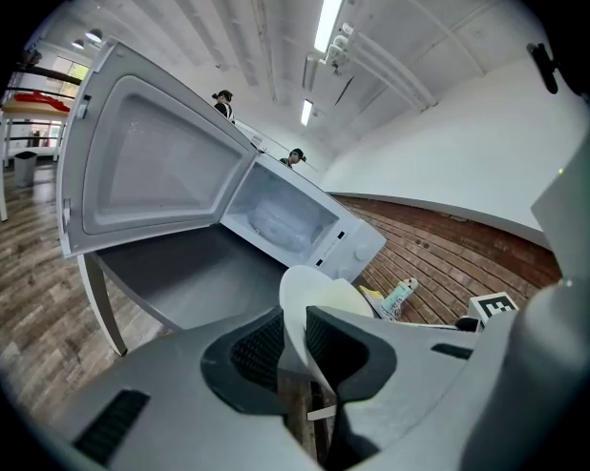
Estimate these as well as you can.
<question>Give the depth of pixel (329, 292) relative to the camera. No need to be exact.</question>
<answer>17 cm</answer>
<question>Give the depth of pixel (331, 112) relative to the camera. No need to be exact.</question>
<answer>273 cm</answer>
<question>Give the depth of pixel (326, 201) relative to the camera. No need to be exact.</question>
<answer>37 cm</answer>
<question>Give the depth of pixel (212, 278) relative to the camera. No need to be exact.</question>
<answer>23 cm</answer>
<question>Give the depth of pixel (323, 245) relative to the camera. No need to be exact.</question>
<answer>41 cm</answer>
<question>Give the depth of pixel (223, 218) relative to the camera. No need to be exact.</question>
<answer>39 cm</answer>
